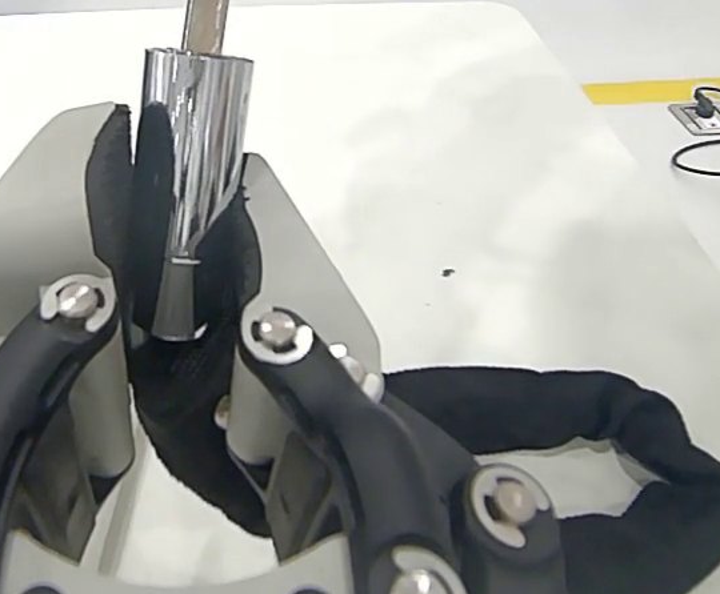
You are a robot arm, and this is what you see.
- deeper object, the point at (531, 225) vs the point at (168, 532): The point at (531, 225)
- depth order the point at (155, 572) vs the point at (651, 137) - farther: The point at (651, 137)
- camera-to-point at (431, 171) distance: 0.41 metres
